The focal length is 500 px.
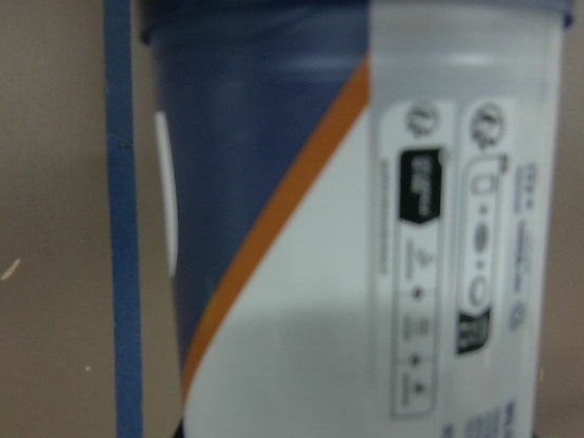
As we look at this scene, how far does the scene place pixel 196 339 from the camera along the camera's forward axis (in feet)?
0.282

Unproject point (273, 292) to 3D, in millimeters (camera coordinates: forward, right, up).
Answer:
(77, -3, -11)

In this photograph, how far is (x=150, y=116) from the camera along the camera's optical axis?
0.627 feet

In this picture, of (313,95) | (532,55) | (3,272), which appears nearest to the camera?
(313,95)

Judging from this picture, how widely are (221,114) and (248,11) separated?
0.60 inches

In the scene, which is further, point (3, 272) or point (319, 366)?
point (3, 272)

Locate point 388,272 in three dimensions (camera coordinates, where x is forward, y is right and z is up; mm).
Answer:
(77, 15, -8)

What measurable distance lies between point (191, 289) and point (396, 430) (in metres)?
0.042

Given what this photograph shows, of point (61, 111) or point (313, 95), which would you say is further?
point (61, 111)

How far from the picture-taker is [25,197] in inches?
7.24

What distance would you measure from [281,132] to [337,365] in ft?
0.122

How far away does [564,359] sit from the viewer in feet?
0.729

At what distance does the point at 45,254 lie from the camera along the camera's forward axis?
185mm

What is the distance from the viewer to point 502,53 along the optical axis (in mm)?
86

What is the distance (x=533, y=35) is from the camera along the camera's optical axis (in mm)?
97

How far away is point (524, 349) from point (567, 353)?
0.457 ft

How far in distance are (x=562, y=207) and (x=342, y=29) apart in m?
0.190

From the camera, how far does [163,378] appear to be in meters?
0.193

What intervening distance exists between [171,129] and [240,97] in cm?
1.6

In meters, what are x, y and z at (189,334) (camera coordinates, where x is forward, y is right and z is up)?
(0.088, -0.018, -0.020)

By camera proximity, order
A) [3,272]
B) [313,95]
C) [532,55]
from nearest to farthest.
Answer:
[313,95] < [532,55] < [3,272]

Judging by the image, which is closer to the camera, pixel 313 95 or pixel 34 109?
pixel 313 95

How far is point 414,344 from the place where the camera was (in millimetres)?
80
